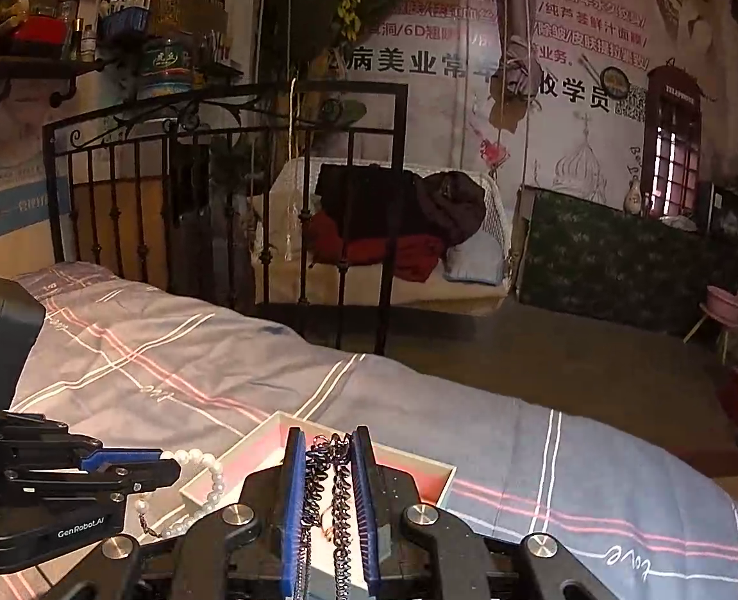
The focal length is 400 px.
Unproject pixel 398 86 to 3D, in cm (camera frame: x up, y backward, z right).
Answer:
(53.6, -88.7, 8.6)

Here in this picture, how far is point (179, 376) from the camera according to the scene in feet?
1.709

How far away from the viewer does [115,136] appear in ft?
3.368

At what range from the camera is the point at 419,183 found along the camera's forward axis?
69.87 inches

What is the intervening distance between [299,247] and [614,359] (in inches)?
67.75

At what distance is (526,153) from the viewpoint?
2.477 m

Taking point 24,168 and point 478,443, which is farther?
point 24,168

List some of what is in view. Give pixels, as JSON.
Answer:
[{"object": "dangling silver chain", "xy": [322, 538]}]

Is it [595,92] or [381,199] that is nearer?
[381,199]

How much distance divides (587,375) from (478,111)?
6.001 ft

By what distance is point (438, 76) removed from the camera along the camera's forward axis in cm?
238.7

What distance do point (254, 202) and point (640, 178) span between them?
2.699m

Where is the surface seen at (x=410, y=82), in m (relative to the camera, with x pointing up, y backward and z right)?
(1.503, -2.427, 0.316)

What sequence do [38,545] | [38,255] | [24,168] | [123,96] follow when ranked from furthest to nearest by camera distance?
[123,96] > [38,255] > [24,168] > [38,545]

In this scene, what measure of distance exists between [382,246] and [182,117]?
3.091 ft

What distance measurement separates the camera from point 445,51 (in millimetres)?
2306

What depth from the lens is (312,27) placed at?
67.65 inches

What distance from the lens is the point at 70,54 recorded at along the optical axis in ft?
2.879
